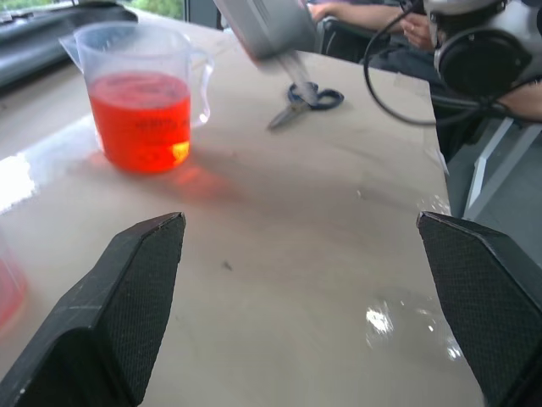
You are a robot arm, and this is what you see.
Question: For this image, determine the depth of the spot at 165,315.
[A] 0.141 m
[B] 0.083 m
Answer: [B]

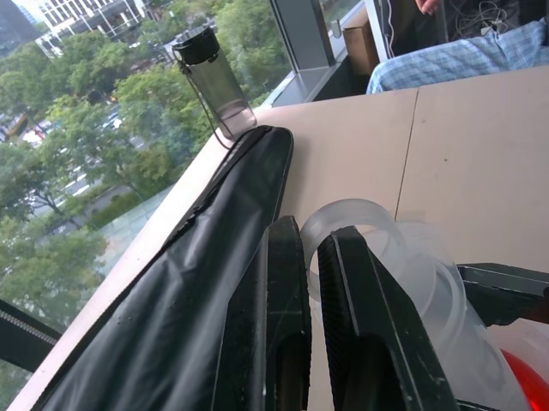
Question: For this image, determine the depth of the spot at 69,383.
[A] 0.464 m
[B] 0.302 m
Answer: [B]

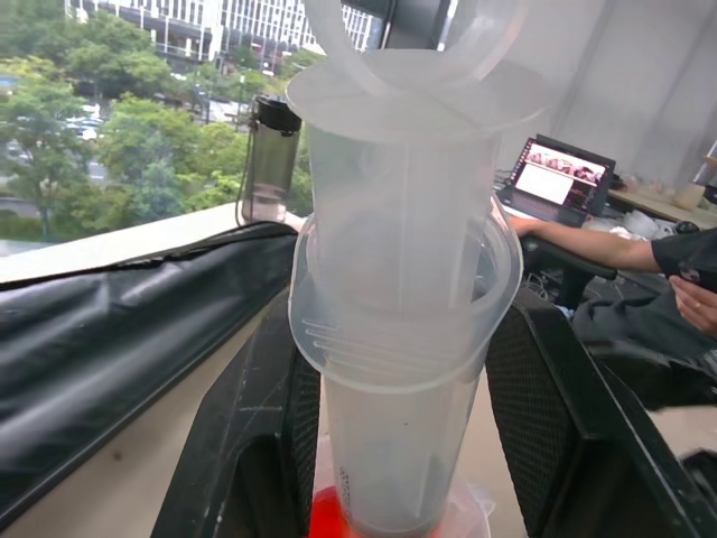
Question: For this image, determine the depth of the spot at 147,340.
[A] 0.319 m
[B] 0.155 m
[C] 1.352 m
[D] 0.657 m
Answer: [A]

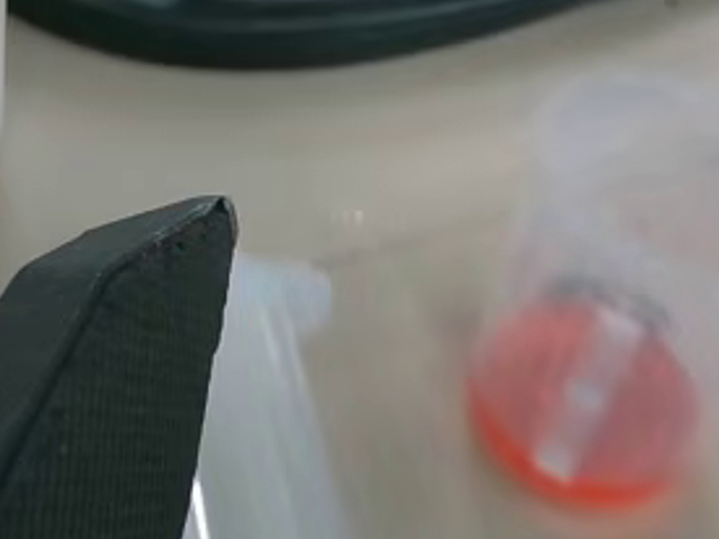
Question: For this image, determine the depth of the spot at 293,193.
[A] 0.407 m
[B] 0.611 m
[C] 0.915 m
[D] 0.272 m
Answer: [D]

